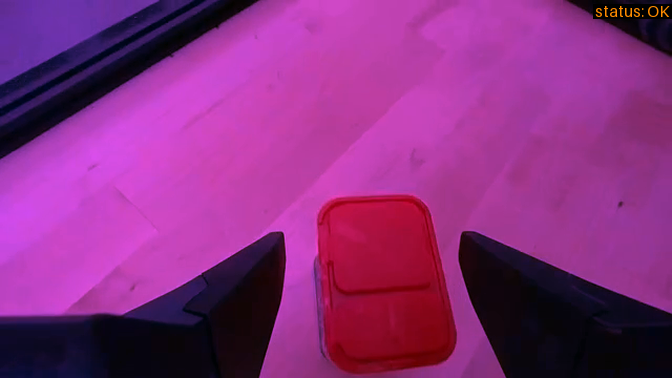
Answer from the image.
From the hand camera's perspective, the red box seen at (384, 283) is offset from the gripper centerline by 2 centimetres down.
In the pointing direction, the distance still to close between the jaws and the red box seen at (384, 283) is 1 centimetre.
